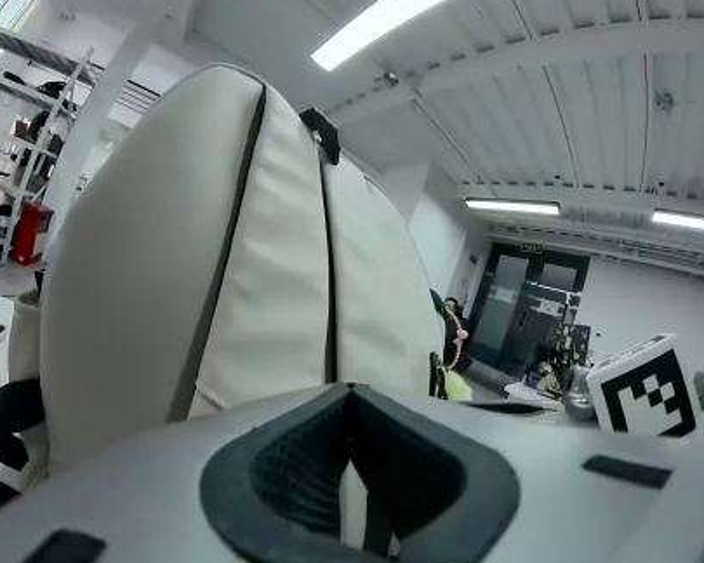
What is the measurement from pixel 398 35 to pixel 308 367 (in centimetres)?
244.2

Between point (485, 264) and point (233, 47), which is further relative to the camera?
point (485, 264)

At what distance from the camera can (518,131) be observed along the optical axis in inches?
82.58

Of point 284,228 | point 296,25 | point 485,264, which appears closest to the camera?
point 284,228

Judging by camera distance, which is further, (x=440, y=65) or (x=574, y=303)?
(x=574, y=303)

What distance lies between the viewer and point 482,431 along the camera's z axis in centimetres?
7.0

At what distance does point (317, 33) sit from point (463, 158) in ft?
7.198

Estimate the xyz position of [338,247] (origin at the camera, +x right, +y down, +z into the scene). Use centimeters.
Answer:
(-1.0, -2.4, 18.1)

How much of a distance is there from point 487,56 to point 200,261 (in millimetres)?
2295

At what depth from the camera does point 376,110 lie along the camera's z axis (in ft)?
7.802

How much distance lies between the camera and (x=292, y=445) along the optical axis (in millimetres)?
74

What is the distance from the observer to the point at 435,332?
25.7cm

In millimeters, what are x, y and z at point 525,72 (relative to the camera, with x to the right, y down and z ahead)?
(1326, -1551, 1415)

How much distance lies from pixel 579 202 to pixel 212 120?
3.701m

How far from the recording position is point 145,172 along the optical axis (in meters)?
0.103

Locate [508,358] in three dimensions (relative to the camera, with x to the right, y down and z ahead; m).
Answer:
(2.784, 1.414, 4.255)

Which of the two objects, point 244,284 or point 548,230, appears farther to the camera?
point 548,230

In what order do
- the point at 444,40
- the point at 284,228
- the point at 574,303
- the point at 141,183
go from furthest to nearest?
the point at 574,303
the point at 444,40
the point at 284,228
the point at 141,183

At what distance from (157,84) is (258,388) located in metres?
5.171

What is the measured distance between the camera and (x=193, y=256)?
107mm

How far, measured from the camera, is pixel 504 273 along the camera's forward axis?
4.576 metres

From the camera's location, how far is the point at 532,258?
168.37 inches
